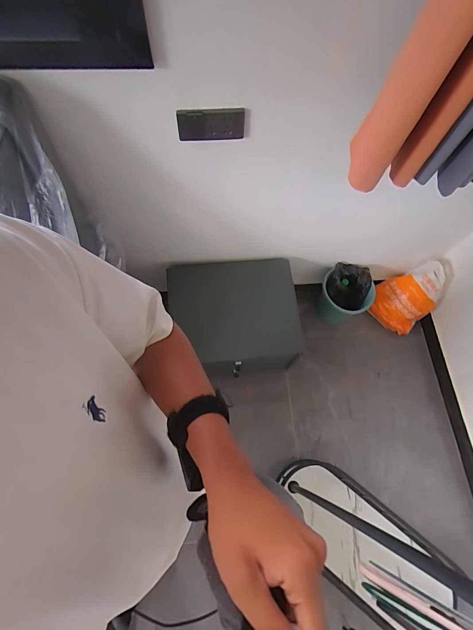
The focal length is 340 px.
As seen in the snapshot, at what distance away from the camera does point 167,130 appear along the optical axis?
31.20 inches

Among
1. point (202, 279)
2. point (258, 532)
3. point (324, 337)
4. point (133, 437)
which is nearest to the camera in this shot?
point (258, 532)

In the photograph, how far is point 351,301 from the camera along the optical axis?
1495 millimetres

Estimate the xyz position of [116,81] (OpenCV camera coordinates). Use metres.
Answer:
(-0.237, -0.460, 0.663)

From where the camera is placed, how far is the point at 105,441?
0.28 metres

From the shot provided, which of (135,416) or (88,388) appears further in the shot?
(135,416)

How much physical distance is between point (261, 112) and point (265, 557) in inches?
31.63

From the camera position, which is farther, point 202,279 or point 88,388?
point 202,279

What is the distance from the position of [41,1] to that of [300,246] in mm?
983

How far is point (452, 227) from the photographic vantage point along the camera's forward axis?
1241 millimetres

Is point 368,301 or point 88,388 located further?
point 368,301

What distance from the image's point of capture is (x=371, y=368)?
1.62 metres

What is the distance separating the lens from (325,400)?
5.145 ft

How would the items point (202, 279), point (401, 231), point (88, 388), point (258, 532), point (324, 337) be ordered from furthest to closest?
point (324, 337), point (202, 279), point (401, 231), point (88, 388), point (258, 532)

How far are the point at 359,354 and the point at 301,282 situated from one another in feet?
1.50

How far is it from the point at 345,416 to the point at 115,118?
141.6cm

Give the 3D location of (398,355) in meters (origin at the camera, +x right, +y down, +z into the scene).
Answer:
(0.785, 0.199, 1.634)

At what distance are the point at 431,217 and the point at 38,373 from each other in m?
1.29

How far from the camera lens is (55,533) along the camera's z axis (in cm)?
22.6

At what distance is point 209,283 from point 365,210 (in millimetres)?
665

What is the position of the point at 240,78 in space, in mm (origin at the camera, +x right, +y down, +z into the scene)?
(7, -436, 621)

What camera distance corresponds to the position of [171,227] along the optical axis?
1169mm

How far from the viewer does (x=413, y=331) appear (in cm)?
166.7
